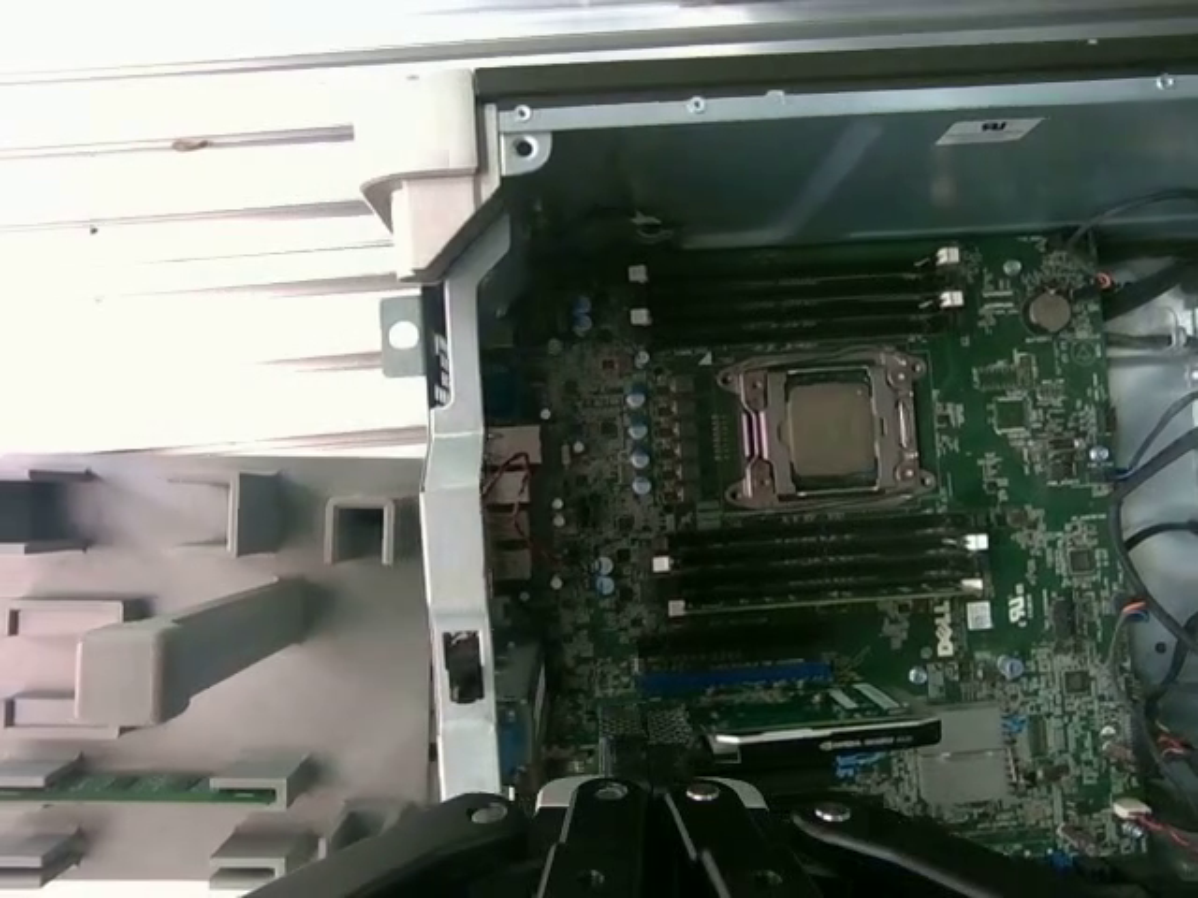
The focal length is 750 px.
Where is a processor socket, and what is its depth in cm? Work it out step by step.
Pixel: (830, 434)
Endpoints: (741, 434), (915, 423)
Size in pixels = sqrt((915 - 741)^2 + (434 - 423)^2) = 174 px
True size: about 8.4 cm
Depth = focal length * true size / size in pixels = 750 * 8.4 / 174 = 36.2 cm
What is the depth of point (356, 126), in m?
0.214
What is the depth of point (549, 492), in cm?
35.3
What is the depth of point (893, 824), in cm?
10.0
